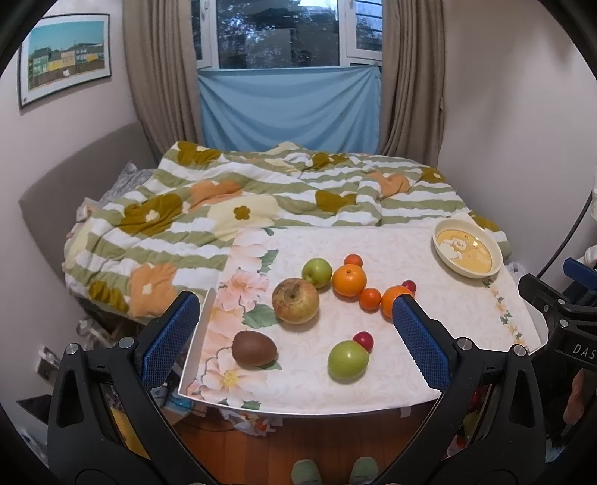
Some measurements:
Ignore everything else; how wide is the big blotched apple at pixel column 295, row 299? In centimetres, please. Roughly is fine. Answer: 7 centimetres
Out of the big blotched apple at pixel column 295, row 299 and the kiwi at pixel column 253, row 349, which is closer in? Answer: the kiwi
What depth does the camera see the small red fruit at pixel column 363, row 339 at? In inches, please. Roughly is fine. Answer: 12 inches
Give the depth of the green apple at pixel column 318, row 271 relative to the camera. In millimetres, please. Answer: 381 millimetres
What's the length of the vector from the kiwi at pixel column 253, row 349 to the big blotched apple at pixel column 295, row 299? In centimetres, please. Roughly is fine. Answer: 9 centimetres
